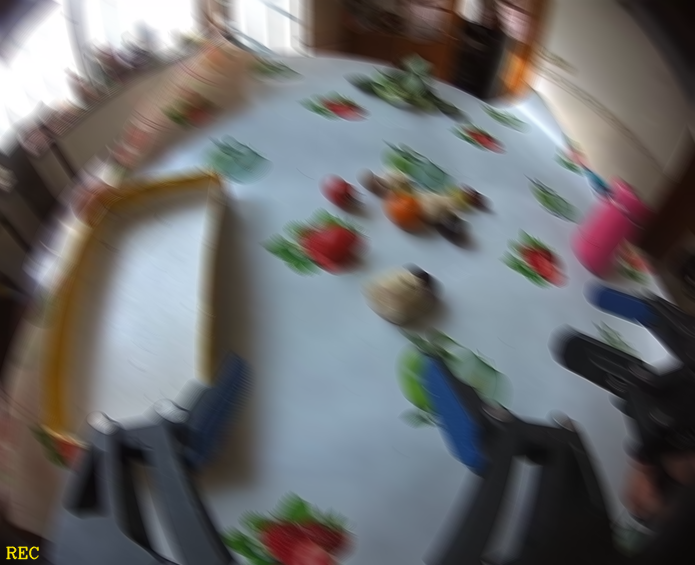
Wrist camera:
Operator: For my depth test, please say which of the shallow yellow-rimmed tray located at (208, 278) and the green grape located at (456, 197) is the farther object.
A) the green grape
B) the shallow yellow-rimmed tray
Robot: A
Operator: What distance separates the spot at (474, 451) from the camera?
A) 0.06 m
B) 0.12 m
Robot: A
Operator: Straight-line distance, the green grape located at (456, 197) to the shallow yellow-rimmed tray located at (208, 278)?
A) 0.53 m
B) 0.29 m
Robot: B
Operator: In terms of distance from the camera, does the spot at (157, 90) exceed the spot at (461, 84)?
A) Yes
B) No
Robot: B
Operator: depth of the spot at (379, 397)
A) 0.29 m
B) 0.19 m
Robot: B
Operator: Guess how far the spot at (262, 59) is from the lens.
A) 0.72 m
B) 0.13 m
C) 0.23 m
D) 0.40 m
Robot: D
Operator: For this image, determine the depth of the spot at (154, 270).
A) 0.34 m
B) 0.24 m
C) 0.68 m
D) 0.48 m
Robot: B
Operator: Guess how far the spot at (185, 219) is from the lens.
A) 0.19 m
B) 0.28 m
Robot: B
